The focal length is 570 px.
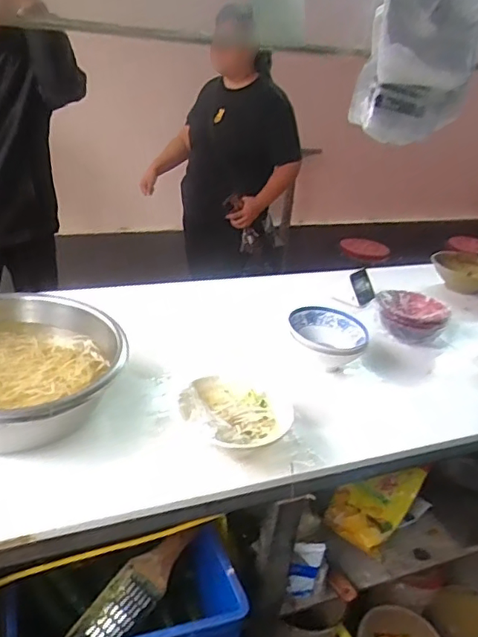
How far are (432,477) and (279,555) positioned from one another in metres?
0.497

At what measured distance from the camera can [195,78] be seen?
2.318 metres

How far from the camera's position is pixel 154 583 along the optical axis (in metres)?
0.975

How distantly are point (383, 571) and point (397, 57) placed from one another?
1.104 meters

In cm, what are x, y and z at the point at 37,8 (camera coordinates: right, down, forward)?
(-57.4, -88.3, 158.6)

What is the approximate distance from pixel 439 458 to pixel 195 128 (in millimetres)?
1676

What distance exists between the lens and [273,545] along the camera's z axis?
1017 millimetres

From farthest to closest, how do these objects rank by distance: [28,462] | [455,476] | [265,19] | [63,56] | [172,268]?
1. [172,268]
2. [63,56]
3. [455,476]
4. [265,19]
5. [28,462]

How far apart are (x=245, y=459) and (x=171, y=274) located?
1.753m

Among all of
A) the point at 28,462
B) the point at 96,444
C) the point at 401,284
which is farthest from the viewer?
the point at 401,284

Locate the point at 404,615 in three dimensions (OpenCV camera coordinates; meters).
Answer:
(0.415, 0.747, 1.459)

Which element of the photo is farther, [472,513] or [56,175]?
[56,175]

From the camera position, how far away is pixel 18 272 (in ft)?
6.619

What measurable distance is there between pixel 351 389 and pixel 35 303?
0.850m

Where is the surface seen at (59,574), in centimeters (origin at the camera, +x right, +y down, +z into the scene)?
(-30.6, 43.4, 95.9)

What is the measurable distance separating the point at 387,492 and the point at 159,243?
64.99 inches

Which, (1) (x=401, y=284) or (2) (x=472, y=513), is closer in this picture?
(2) (x=472, y=513)

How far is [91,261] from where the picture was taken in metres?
2.588

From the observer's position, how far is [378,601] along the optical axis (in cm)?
156.3

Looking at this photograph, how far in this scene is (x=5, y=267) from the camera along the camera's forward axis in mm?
1991

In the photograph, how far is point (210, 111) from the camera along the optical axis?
2322 millimetres

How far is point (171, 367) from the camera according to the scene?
1763mm

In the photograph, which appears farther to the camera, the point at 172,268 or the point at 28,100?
the point at 172,268
